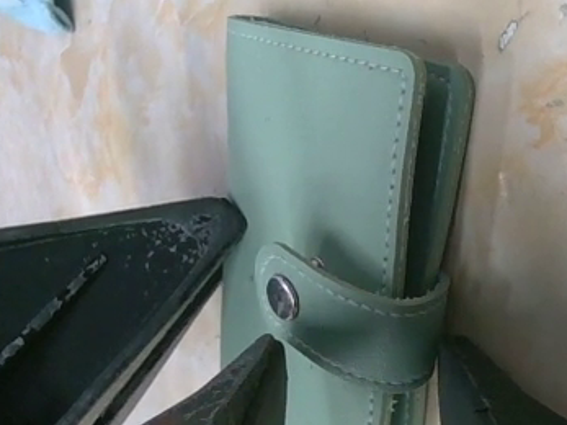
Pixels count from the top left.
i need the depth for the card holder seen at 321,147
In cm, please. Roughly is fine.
Roughly 15 centimeters.
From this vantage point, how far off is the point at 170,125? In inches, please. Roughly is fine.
Roughly 10 inches.
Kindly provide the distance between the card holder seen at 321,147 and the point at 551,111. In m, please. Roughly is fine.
Roughly 0.05 meters.
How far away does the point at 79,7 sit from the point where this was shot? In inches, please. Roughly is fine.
Roughly 13 inches.
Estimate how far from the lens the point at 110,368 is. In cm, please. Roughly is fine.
Roughly 18 centimeters.
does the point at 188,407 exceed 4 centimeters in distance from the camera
Yes.
